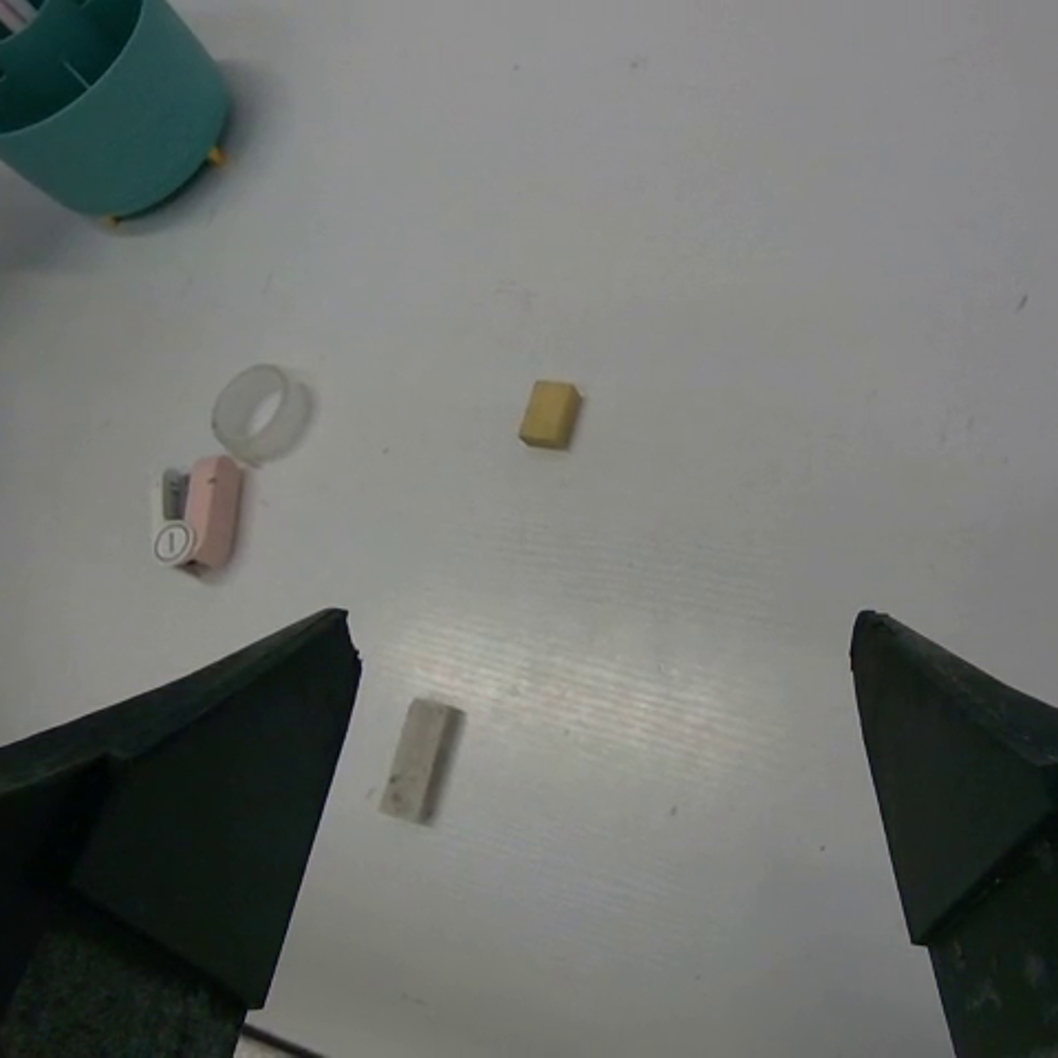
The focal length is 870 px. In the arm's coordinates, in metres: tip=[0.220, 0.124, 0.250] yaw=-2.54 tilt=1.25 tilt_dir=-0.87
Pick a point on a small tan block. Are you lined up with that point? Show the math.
Small tan block: at (549, 424)
Where the gripper would land if lowered vertically: (782, 766)
Error right in the picture ≈ -0.104 m
Error up in the picture ≈ 0.166 m
Picture right, in the arm's axes = (cos(yaw), sin(yaw)) = (cos(-2.54), sin(-2.54)) = (-0.824, -0.566)
Picture up, in the arm's axes = (-sin(yaw), cos(yaw)) = (0.566, -0.824)
Move = error right × picture right + error up × picture up = -0.104 × (-0.824, -0.566) + 0.166 × (0.566, -0.824) = (0.180, -0.078) m
New position = tip + move = (0.220, 0.124) + (0.180, -0.078) = (0.400, 0.046) m
Distance to move = √(0.180² + (-0.078)²) = 0.196 m
Lined up (within 0.02 m)? 0.196 ≥ 0.02, so no
